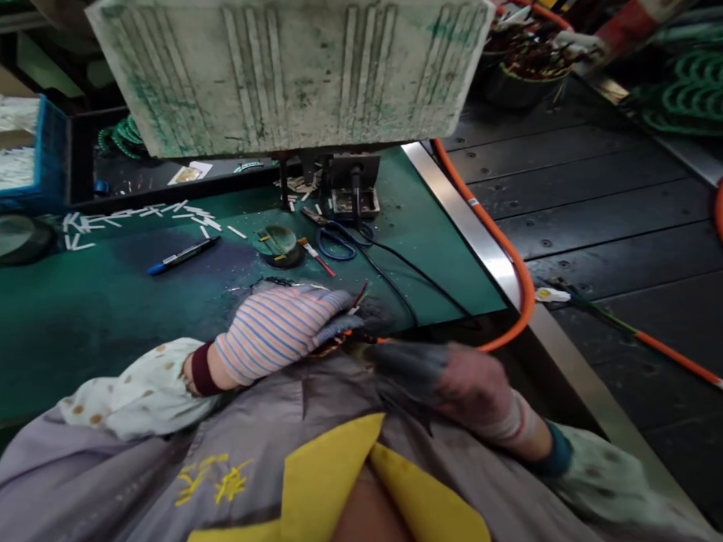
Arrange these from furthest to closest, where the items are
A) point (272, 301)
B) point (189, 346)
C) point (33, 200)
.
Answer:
point (33, 200) → point (189, 346) → point (272, 301)

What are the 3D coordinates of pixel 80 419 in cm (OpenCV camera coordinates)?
(-25.8, 18.5, 17.6)

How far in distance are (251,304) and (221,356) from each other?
6.3cm

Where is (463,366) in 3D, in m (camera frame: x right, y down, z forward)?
(0.077, 0.102, 0.226)

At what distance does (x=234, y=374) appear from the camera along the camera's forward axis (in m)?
0.189

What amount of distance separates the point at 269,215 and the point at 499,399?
410mm

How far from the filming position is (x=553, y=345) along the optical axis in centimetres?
42.1

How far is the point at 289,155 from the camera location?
0.295 m

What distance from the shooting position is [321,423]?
22.0cm

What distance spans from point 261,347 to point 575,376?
1.417ft

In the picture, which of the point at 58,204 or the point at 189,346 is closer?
the point at 189,346

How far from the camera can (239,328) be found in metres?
0.205

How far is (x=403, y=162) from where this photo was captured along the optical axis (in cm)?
48.6

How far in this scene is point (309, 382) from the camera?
0.301 meters

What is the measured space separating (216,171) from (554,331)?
644 mm

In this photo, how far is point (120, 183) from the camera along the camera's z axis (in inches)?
14.54

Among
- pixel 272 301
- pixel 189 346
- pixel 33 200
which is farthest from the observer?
pixel 33 200

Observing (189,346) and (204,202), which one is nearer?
(189,346)

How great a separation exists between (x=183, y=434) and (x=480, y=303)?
1.416 ft

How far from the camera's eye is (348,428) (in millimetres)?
189

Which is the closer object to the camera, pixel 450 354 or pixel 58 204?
pixel 450 354

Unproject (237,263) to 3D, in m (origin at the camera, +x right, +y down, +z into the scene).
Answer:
(-0.201, -0.017, 0.365)

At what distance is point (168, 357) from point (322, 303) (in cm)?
16.8
